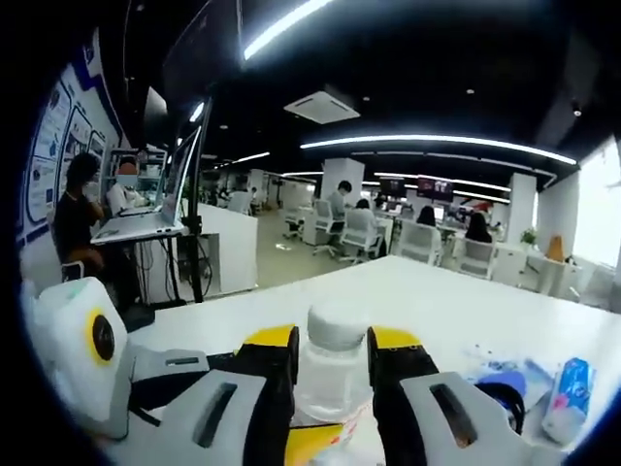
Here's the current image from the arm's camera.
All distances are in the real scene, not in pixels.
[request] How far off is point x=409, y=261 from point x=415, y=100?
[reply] 3234 millimeters
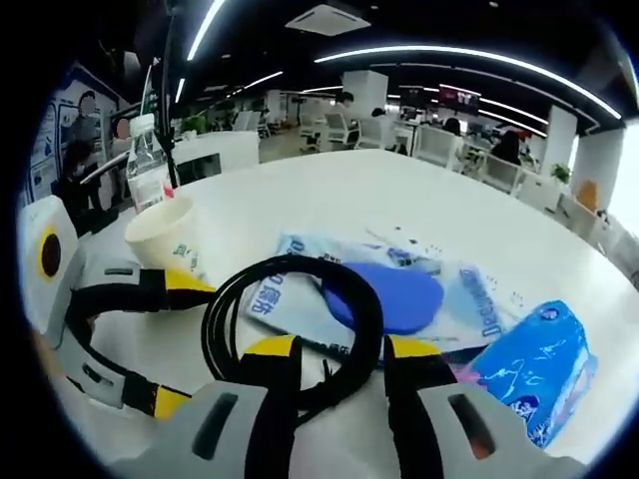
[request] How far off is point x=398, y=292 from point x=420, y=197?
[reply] 310 millimeters
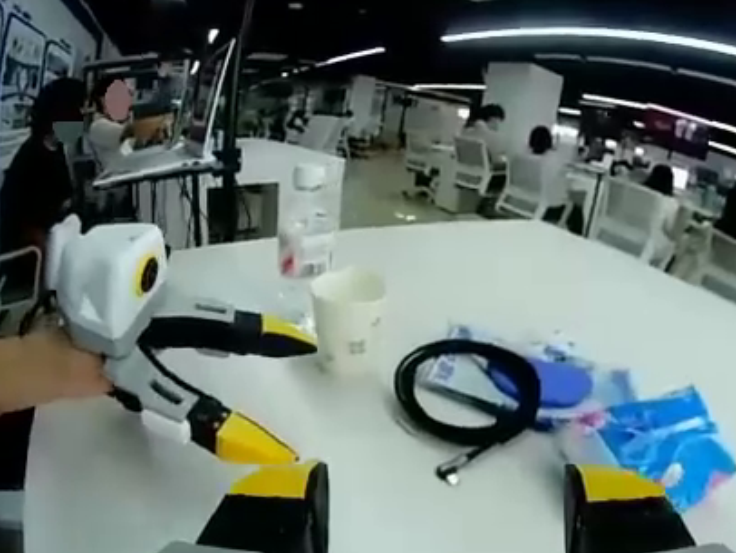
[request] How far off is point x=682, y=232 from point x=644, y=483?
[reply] 3402 millimeters
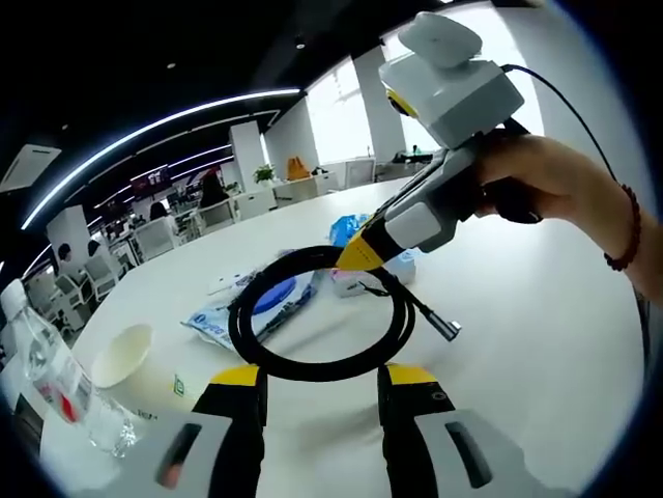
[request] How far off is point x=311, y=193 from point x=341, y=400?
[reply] 3255 millimeters
